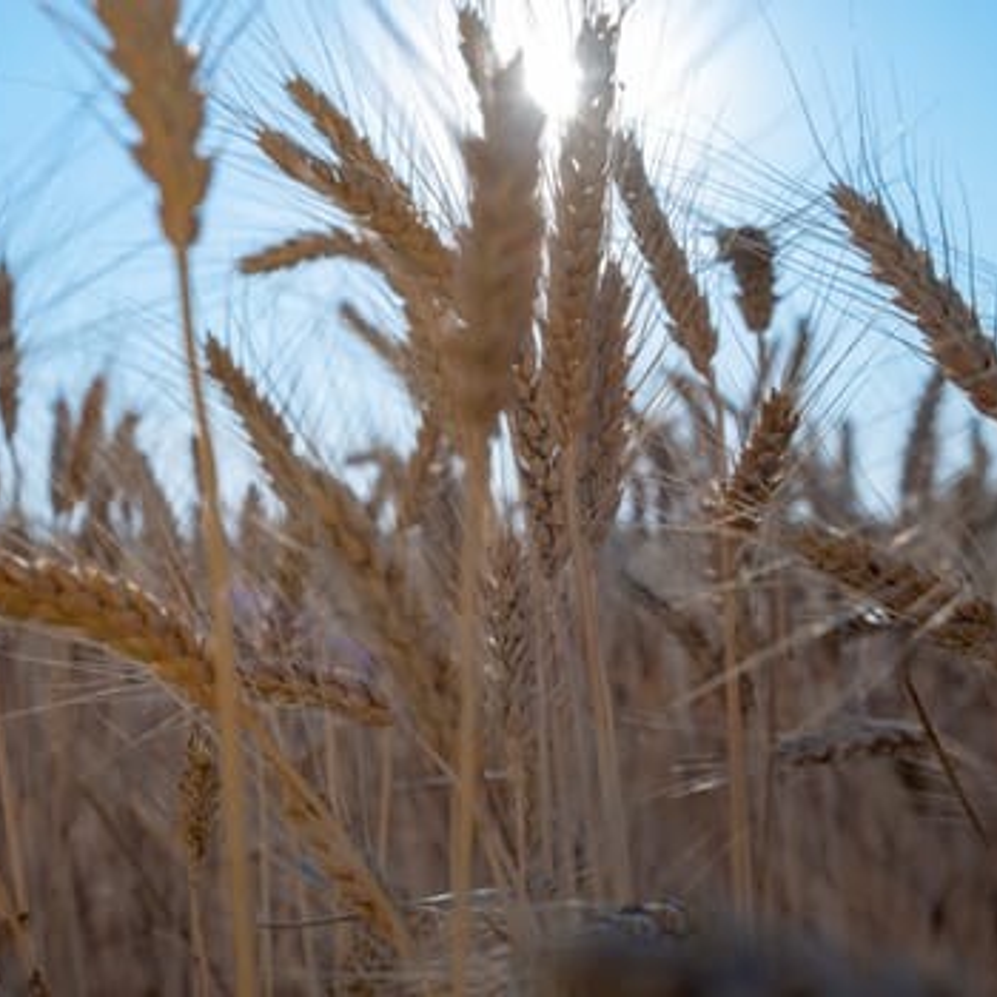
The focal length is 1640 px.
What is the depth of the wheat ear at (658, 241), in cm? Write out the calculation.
Endpoints: (617, 135), (711, 375)
True size ≈ 7.9 cm
Size in pixels = √((711 − 617)² + (375 − 135)²) = 258 px
Depth = focal length × true size / size in pixels = 1640 × 7.9 / 258 = 50.2 cm
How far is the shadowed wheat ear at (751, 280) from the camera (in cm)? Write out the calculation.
Endpoints: (745, 225), (756, 335)
True size ≈ 3.8 cm
Size in pixels = √((756 − 745)² + (335 − 225)²) = 111 px
Depth = focal length × true size / size in pixels = 1640 × 3.8 / 111 = 56.1 cm
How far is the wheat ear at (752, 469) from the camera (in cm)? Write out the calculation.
Endpoints: (794, 393), (730, 527)
True size ≈ 4.1 cm
Size in pixels = √((794 − 730)² + (527 − 393)²) = 148 px
Depth = focal length × true size / size in pixels = 1640 × 4.1 / 148 = 45.4 cm
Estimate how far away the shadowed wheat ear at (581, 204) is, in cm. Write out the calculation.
Endpoints: (606, 15), (560, 443)
True size ≈ 10.3 cm
Size in pixels = √((606 − 560)² + (443 − 15)²) = 430 px
Depth = focal length × true size / size in pixels = 1640 × 10.3 / 430 = 39.3 cm
